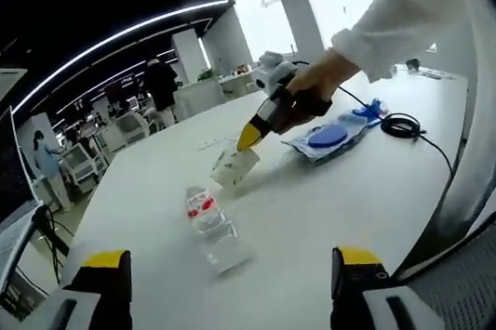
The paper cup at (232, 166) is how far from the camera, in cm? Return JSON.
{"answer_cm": 35}
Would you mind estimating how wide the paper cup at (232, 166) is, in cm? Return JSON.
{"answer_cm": 8}
